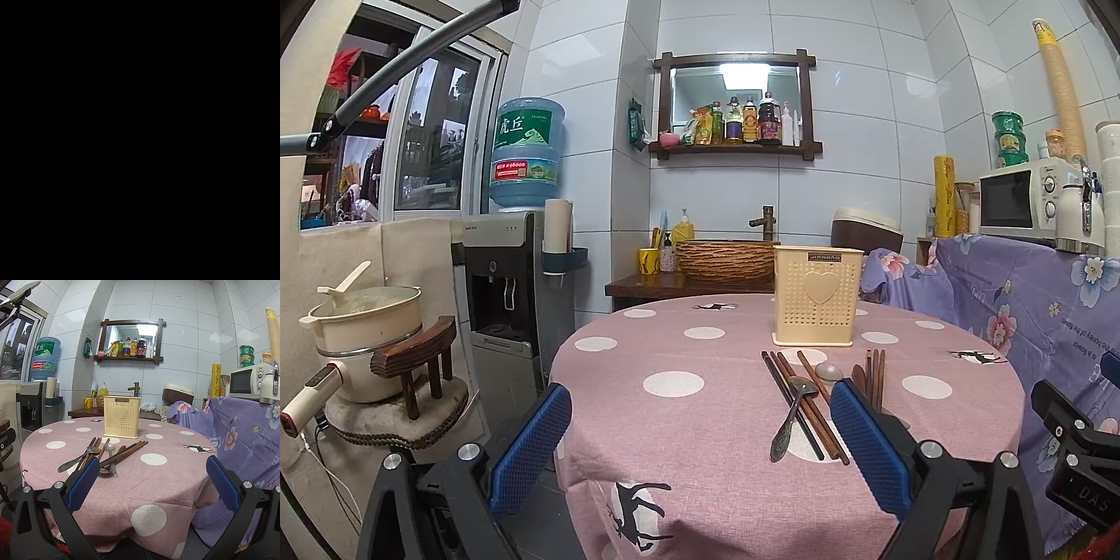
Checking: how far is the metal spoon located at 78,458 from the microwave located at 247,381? 1.051 meters
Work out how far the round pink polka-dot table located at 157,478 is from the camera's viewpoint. 0.255 meters
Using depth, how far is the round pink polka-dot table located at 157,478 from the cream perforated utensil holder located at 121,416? 0.288 meters
